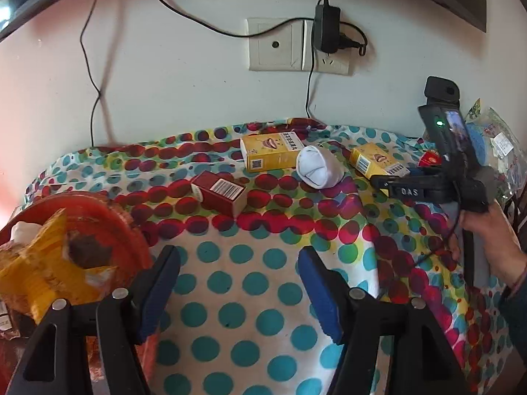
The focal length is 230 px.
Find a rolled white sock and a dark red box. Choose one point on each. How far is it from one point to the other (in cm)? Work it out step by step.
Rolled white sock: at (319, 167), depth ≈ 26.8 cm
Dark red box: at (220, 191), depth ≈ 25.1 cm
Offset in the image plane ≈ 12.5 cm
Depth offset = 26.8 − 25.1 = 1.7 cm
Distance = √(offset in the image plane² + depth offset²) = √(12.5² + 1.7²) = 12.6 cm
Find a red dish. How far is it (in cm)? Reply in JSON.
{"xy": [103, 213], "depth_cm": 24.0}
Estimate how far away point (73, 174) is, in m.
0.320
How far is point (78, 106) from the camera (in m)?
0.322
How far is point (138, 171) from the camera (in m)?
0.332
